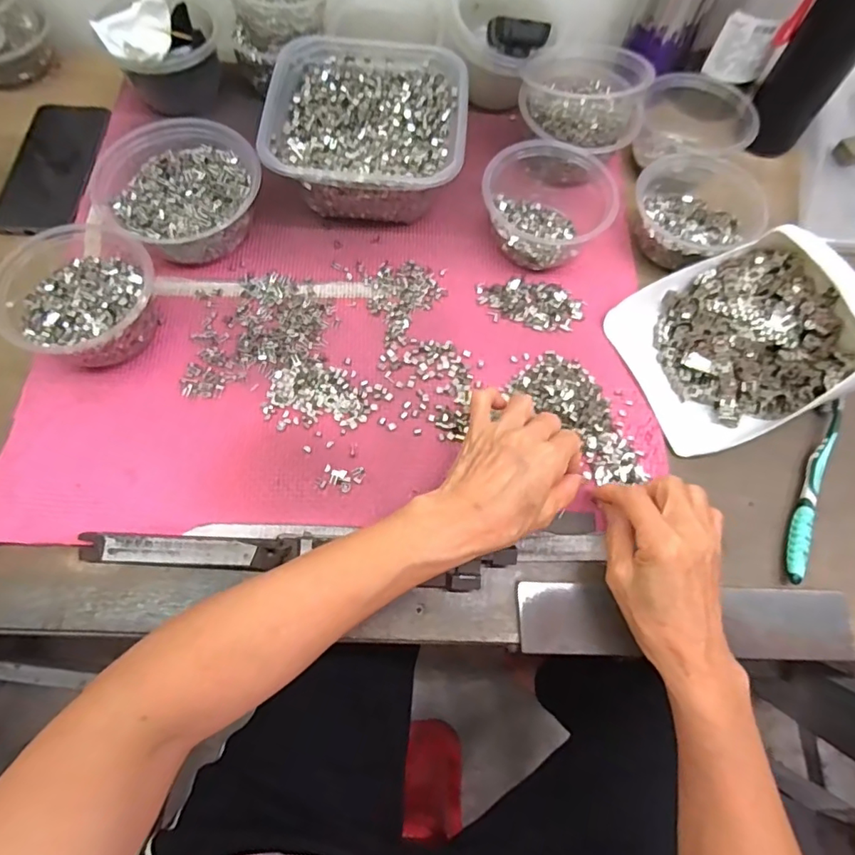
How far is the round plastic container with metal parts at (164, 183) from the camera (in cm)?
47.7
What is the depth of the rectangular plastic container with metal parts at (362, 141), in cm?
50.5
